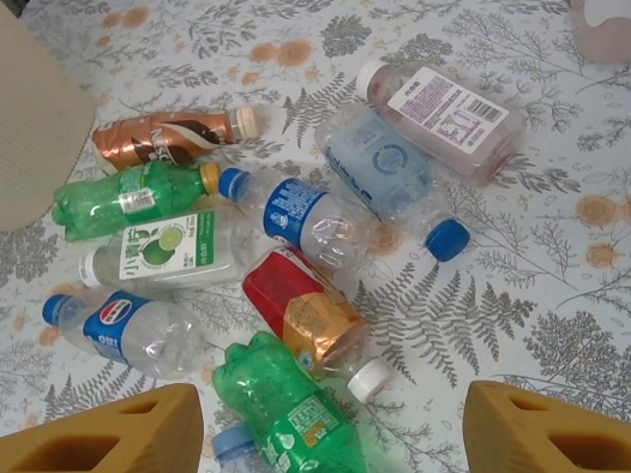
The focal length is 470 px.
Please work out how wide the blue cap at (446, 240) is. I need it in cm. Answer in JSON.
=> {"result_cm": 3.2}
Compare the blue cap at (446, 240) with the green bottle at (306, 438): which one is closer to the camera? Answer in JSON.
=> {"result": "green bottle"}
